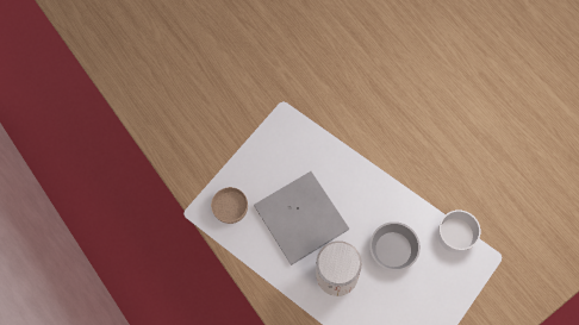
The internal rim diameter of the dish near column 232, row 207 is 6cm.
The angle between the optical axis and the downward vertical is 21 deg.
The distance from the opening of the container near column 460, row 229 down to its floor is 3cm.
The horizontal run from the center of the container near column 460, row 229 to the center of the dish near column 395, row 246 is 12cm.
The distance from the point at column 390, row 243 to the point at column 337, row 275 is 16cm.
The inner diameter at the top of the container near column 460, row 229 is 7cm.
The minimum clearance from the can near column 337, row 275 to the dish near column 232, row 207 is 16cm.
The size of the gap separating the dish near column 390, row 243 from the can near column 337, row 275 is 3cm.
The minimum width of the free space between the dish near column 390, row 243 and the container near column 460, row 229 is 4cm.
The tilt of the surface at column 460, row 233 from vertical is 90 deg.
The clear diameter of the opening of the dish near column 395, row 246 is 8cm.
